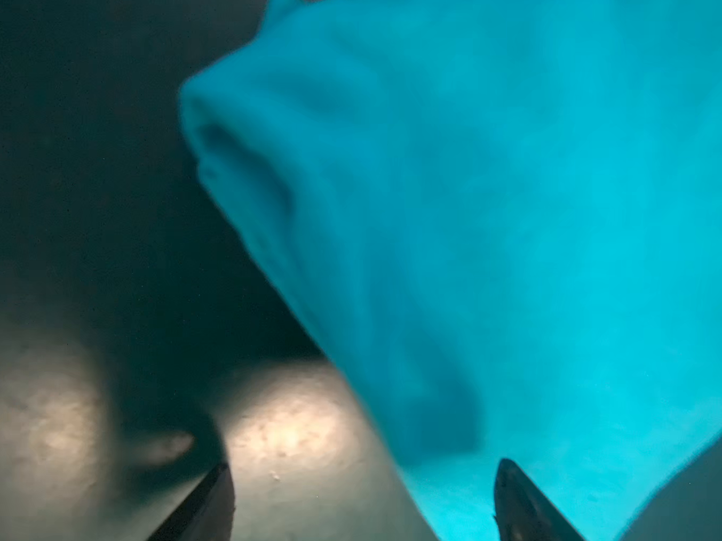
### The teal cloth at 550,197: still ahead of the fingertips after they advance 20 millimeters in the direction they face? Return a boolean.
true

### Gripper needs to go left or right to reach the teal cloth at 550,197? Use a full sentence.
Measured against the claw, the teal cloth at 550,197 lies right.

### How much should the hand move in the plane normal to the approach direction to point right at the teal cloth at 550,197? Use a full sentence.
Aligning the claw with the teal cloth at 550,197 in the tool frame takes 53 millimeters to the right and 55 millimeters up.

